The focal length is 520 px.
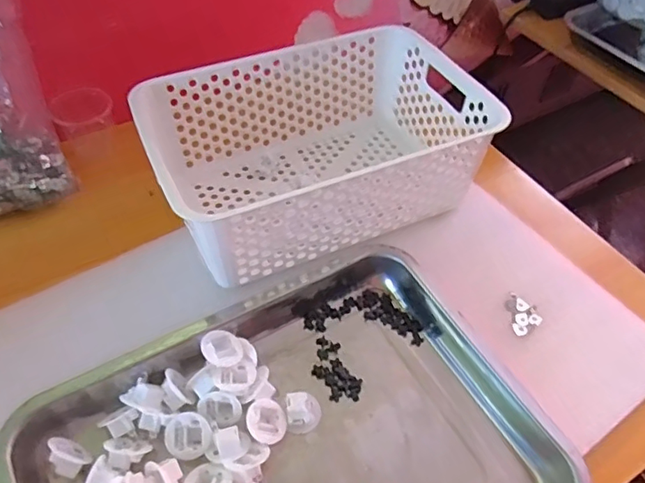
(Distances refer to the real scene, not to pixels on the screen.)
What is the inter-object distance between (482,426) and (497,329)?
0.324 feet

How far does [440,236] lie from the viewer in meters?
0.561

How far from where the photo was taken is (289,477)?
41.1 cm

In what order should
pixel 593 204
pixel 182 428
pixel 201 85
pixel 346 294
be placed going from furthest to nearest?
pixel 593 204 > pixel 201 85 > pixel 346 294 > pixel 182 428

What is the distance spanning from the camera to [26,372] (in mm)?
486

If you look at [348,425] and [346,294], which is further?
[346,294]

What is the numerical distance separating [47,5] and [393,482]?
56.9 centimetres

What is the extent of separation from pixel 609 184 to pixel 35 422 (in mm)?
1299

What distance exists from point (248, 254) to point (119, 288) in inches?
6.47

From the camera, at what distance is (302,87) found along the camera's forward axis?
626mm

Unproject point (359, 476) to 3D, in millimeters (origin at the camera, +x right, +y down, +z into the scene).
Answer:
(29, 186, 413)

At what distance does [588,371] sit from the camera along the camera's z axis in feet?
1.555

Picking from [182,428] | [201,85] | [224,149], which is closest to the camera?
[182,428]

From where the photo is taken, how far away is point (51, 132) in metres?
0.593

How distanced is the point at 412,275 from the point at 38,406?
1.080 ft

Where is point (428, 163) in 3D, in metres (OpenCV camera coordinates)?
(0.098, -0.072, 0.482)

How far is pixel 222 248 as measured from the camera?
454 millimetres

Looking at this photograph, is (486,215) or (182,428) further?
(486,215)

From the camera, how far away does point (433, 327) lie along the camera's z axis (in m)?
0.482

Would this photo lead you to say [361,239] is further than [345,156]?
No

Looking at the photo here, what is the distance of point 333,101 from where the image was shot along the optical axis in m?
0.657

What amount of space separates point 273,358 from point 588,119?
127.7 cm

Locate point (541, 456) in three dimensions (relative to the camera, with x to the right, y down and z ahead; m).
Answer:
(0.169, 0.166, 0.405)
